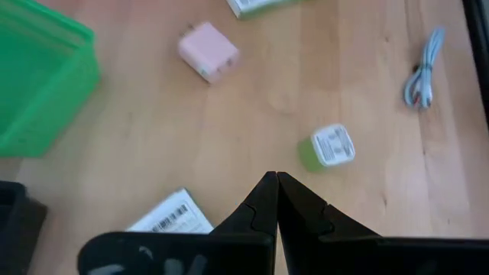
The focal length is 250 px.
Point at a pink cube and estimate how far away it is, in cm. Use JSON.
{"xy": [208, 59], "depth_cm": 22.5}
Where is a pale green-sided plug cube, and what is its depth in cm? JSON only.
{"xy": [328, 147], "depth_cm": 20.6}
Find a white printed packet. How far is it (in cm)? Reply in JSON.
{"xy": [172, 218], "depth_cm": 18.8}
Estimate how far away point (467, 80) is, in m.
0.307
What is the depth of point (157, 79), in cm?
23.6
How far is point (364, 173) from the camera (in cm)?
24.5
